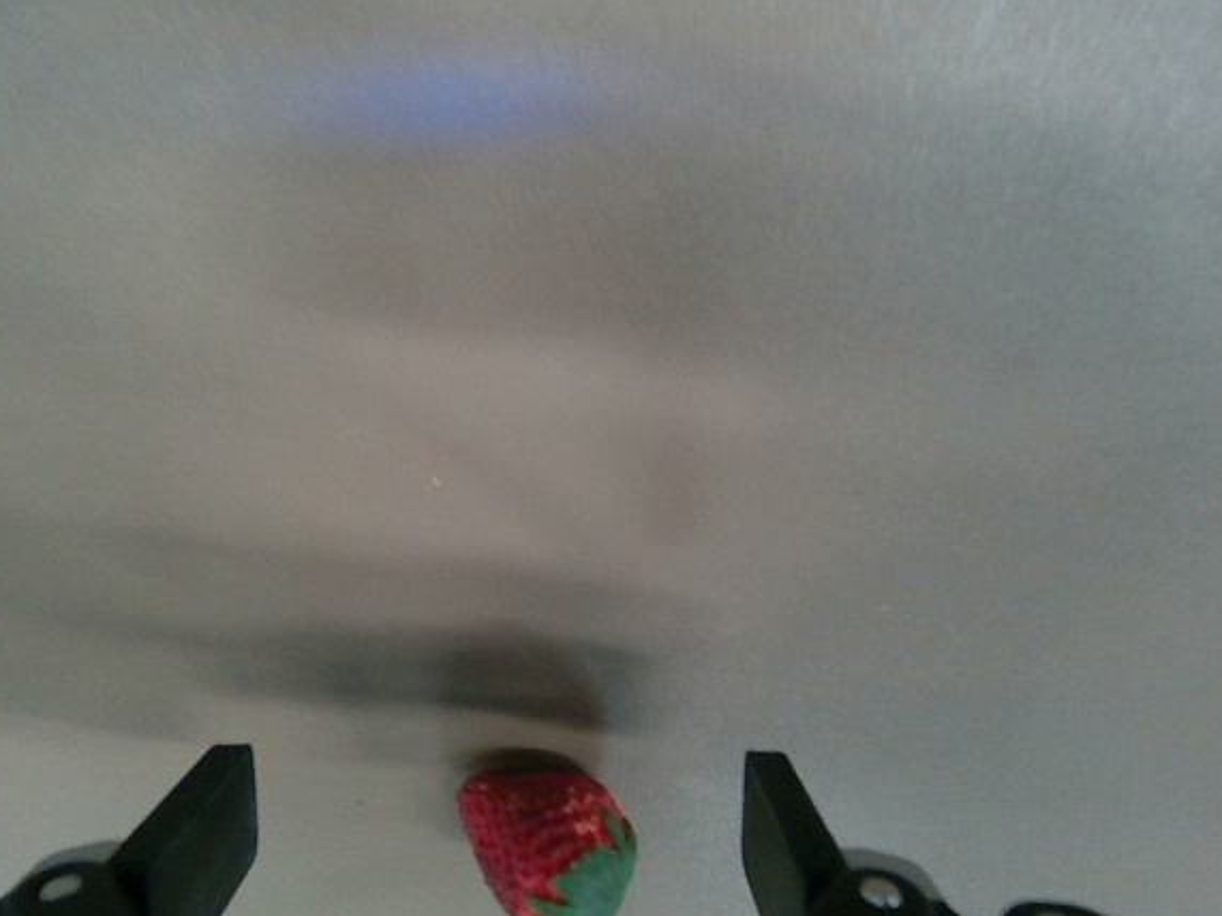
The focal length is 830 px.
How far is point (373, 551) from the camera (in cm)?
14.9
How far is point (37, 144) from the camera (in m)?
0.115
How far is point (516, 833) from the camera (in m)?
0.160
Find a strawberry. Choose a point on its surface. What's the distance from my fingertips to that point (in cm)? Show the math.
Where the fingertips would meet: pixel (507, 765), depth: about 16.4 cm
Strawberry: pixel (553, 844), depth: about 15.6 cm
Ahead = object depth - fingertip depth = 15.6 - 16.4 = -0.8 cm
Right of the fingertips: about 0.9 cm
Down from the fingertips: about 1.2 cm
Distance = sqrt(ahead^2 + right^2 + down^2) = sqrt((-0.8)^2 + 0.9^2 + 1.2^2) = 1.7 cm
